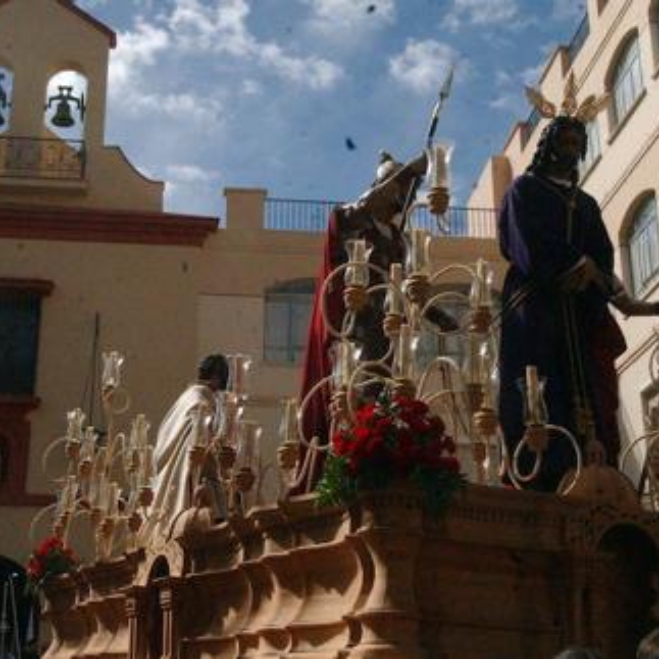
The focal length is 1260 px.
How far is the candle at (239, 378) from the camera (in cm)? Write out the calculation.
Opposite edges: (240, 353), (240, 398)
Physical size ≈ 26.8 cm
Size in the image = 398 - 353 = 45 px
Distance from the camera = focal length * physical size / size in the image = 1260 * 26.8 / 45 = 750.4 cm
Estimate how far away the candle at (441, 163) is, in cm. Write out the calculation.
Opposite edges: (441, 143), (437, 187)
Physical size ≈ 22.8 cm
Size in the image = sqrt((441 - 437)^2 + (187 - 143)^2) = 44 px
Distance from the camera = focal length * physical size / size in the image = 1260 * 22.8 / 44 = 652.9 cm
